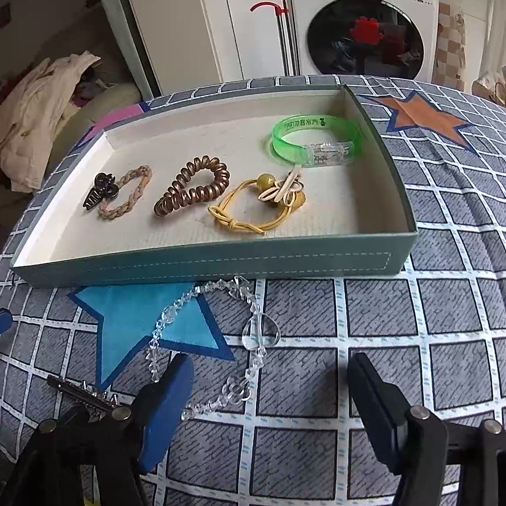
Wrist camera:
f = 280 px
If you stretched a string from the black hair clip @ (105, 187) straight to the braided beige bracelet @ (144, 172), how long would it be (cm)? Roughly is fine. Around 4 cm
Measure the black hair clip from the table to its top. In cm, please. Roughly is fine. Around 2 cm
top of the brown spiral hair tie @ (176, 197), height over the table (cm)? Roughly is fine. Around 2 cm
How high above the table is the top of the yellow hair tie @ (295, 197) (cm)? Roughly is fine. Around 2 cm
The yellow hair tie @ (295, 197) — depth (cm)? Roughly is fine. Around 16 cm
